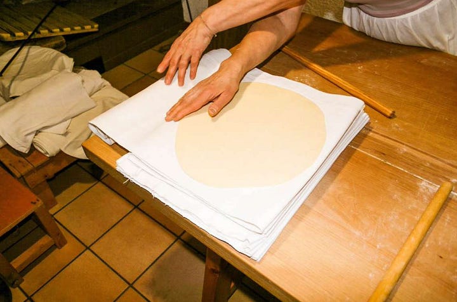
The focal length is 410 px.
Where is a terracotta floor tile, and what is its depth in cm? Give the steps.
Location: (133, 245)
Edge pixels: (103, 259), (165, 229)
Span in pixels = √((165 - 103)² + (259 - 229)²) = 69 px
Real span ≈ 28.3 cm
Depth = focal length × real span / span in pixels = 410 × 28.3 / 69 = 168.2 cm
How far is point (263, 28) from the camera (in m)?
1.081
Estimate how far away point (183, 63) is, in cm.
98.5
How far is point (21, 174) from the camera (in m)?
1.460
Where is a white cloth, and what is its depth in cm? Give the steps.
Location: (219, 203)
Edge pixels: (95, 133), (324, 173)
Span in pixels = √((324 - 95)² + (173 - 133)²) = 232 px
Real span ≈ 45.2 cm
Depth = focal length × real span / span in pixels = 410 × 45.2 / 232 = 79.9 cm
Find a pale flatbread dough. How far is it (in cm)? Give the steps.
Location: (252, 138)
Edge pixels: (177, 156), (324, 122)
Span in pixels = √((324 - 177)² + (156 - 122)²) = 151 px
Real span ≈ 31.1 cm
Depth = focal length × real span / span in pixels = 410 × 31.1 / 151 = 84.4 cm
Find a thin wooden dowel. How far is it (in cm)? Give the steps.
Location: (339, 82)
Edge pixels: (282, 47), (394, 115)
Span in pixels = √((394 - 282)² + (115 - 47)²) = 131 px
Real span ≈ 31.8 cm
Depth = focal length × real span / span in pixels = 410 × 31.8 / 131 = 99.5 cm
